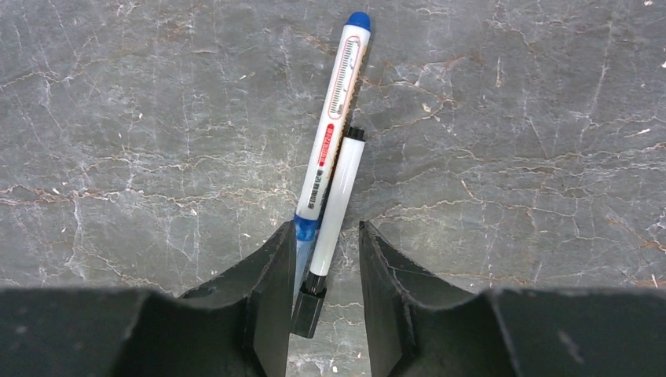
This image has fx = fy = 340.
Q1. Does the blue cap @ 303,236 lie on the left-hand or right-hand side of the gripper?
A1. Left, I think.

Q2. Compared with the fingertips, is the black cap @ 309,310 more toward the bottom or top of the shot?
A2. The black cap @ 309,310 is closer to the bottom edge than the fingertips.

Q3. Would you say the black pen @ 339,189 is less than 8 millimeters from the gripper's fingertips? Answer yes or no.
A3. No.

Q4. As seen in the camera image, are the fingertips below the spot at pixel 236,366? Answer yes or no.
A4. No.

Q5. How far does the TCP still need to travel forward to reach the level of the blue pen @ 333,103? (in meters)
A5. Approximately 0.042 meters.

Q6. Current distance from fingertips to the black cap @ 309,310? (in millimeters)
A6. I estimate 48 millimeters.

